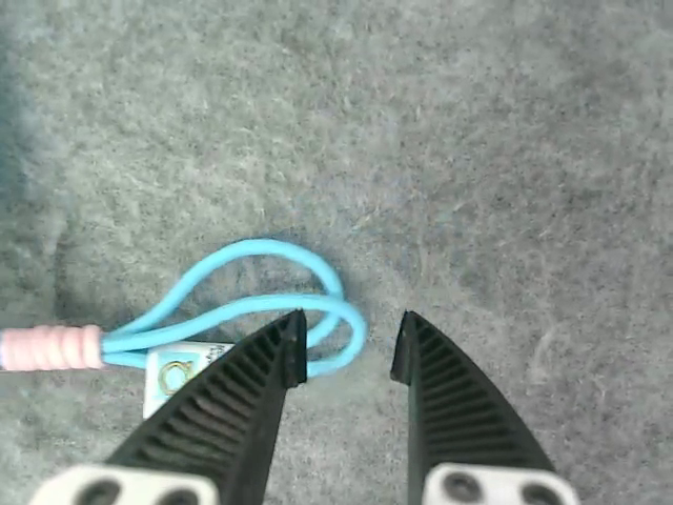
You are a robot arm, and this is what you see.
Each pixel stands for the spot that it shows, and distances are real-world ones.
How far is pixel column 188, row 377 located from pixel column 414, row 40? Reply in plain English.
Around 15.0 cm, point to point.
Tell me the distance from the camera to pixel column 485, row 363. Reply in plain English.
The camera is 18.4 cm from pixel column 485, row 363.
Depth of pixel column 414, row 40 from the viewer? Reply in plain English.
Depth: 17.8 cm.
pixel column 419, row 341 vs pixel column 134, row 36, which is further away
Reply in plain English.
Pixel column 134, row 36 is the farther one.
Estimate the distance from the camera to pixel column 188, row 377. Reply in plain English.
Pixel column 188, row 377 sits about 17.5 cm away.
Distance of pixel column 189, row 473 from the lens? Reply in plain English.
Its depth is about 7.7 cm.
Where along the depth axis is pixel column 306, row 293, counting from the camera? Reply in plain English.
Roughly 18.2 cm.
